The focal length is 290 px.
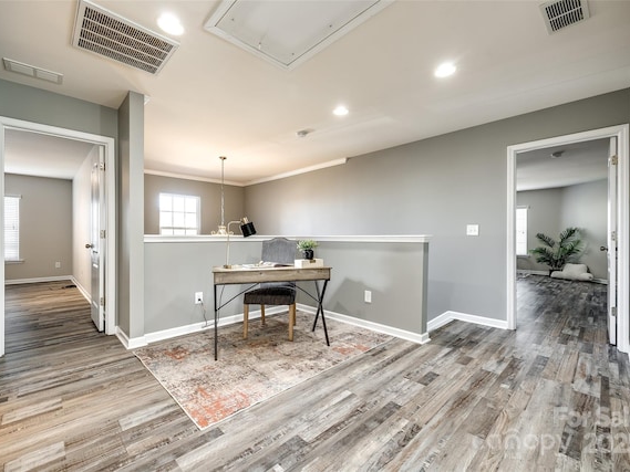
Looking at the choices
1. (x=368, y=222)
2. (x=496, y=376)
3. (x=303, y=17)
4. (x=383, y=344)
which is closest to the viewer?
(x=303, y=17)

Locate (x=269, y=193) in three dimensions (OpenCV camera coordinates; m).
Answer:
(-1.07, -0.99, 6.84)

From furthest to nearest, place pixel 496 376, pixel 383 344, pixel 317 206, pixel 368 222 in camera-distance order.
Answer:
pixel 317 206, pixel 368 222, pixel 383 344, pixel 496 376

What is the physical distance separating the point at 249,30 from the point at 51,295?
5763mm

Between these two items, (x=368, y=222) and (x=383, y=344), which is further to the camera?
(x=368, y=222)

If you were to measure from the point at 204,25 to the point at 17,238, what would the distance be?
726cm

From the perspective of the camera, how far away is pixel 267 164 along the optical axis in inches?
220

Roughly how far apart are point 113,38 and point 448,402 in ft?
10.9

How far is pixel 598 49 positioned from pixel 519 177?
16.7 ft

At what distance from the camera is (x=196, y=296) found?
3.25m

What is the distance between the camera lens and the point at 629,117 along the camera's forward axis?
2706 mm

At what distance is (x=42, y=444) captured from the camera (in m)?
1.50

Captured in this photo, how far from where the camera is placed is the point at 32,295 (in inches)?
199

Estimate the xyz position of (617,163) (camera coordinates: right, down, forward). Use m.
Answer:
(2.86, -0.69, 2.77)

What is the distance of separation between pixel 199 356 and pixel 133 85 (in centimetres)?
253

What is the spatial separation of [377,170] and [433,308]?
2.29 meters

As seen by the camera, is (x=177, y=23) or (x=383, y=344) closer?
(x=177, y=23)

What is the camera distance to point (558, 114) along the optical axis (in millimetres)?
3069

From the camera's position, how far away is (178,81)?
258 centimetres

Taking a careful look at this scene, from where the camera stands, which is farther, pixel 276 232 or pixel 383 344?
pixel 276 232

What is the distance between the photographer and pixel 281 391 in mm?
2006

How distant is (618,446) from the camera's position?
1.51 meters

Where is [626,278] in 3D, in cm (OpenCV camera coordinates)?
(285, 39, 268)
